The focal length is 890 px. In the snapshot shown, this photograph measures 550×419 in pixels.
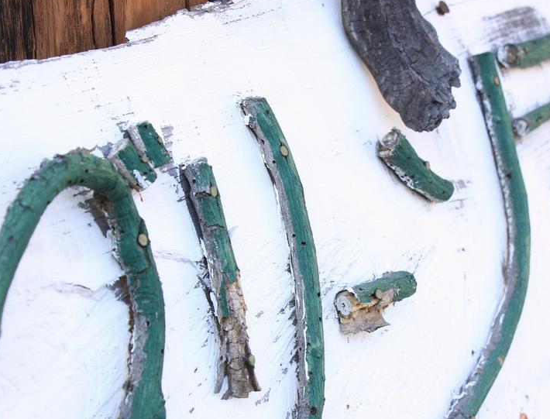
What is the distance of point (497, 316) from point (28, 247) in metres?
0.47

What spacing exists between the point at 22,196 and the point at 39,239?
0.04 m

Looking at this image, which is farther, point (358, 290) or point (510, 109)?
point (510, 109)

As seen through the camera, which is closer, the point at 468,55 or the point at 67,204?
the point at 67,204

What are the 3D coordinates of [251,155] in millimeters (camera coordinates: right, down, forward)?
(-18, -43, 704)

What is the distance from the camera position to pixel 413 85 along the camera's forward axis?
0.77 meters

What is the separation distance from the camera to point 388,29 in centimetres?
78

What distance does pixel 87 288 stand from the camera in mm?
614

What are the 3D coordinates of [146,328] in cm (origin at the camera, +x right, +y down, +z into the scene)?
(-9, 8, 63)

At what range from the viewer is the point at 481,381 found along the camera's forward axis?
0.82m

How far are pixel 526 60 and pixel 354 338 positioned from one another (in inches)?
14.4

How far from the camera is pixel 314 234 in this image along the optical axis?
730 millimetres

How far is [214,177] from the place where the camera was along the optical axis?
67cm

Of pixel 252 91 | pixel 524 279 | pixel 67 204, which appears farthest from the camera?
pixel 524 279

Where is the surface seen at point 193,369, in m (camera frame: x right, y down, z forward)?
(-0.06, 0.12, 0.66)

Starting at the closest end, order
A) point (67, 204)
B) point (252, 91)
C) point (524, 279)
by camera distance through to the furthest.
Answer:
1. point (67, 204)
2. point (252, 91)
3. point (524, 279)

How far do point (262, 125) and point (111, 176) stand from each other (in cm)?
15

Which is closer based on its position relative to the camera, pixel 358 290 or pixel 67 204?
pixel 67 204

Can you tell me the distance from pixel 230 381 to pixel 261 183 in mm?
154

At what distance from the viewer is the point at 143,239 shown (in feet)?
2.04

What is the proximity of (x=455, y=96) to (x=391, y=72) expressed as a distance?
110 mm

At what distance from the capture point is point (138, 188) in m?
0.64

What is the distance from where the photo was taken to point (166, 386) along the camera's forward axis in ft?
2.12
